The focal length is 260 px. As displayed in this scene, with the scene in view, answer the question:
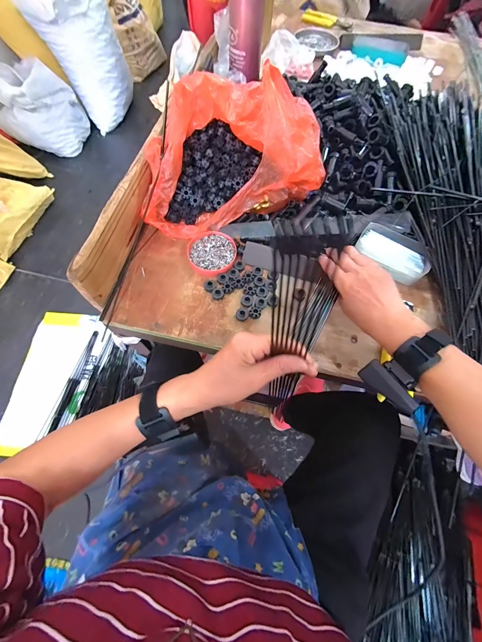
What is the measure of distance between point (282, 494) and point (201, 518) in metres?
0.147

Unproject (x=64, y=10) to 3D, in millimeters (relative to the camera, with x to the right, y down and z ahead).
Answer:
(-819, -1443, 1206)

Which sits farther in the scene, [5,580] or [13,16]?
[13,16]

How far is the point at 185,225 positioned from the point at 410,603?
1144mm

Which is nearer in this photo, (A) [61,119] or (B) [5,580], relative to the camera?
(B) [5,580]

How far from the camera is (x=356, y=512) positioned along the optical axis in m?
0.385

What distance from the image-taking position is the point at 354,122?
0.505 m

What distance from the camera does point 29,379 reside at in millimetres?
1156

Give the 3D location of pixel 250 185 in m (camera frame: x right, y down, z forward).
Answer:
(0.014, -0.211, 0.404)

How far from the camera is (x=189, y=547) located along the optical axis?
0.326 meters

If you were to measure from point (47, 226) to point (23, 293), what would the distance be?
1.619 ft

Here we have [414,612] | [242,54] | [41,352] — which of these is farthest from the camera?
[41,352]

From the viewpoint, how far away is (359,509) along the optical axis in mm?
388

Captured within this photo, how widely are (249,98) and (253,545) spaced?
67.5 centimetres

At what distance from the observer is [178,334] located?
0.391 metres

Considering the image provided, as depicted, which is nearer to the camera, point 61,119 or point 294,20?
point 294,20

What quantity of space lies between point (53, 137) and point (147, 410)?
2184 mm

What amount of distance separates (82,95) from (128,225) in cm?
197.7

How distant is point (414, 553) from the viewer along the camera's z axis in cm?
78.0

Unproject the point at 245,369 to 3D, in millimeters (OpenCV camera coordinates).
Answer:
(5, 50, 267)

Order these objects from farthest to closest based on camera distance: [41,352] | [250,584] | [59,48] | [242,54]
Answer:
1. [59,48]
2. [41,352]
3. [242,54]
4. [250,584]

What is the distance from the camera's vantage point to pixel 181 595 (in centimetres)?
22.7

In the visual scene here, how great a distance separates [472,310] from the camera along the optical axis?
377 millimetres
